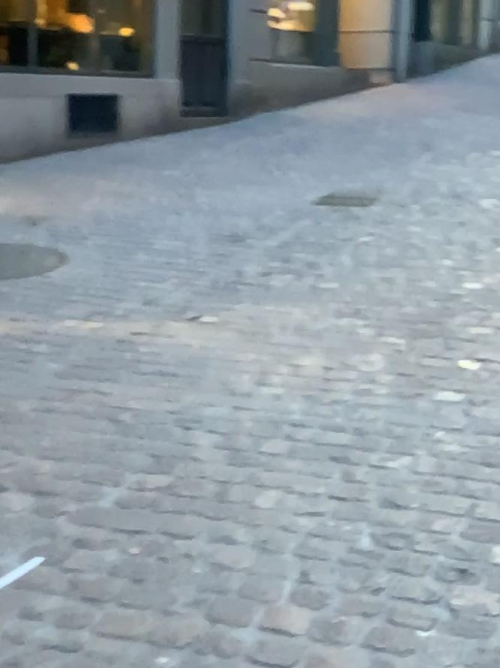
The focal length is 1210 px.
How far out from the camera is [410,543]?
269 cm

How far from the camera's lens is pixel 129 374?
3.88 m

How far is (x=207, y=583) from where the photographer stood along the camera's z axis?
2.53 metres

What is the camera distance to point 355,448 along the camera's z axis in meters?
3.23

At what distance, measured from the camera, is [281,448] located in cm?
324

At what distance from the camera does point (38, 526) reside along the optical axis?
2.79m
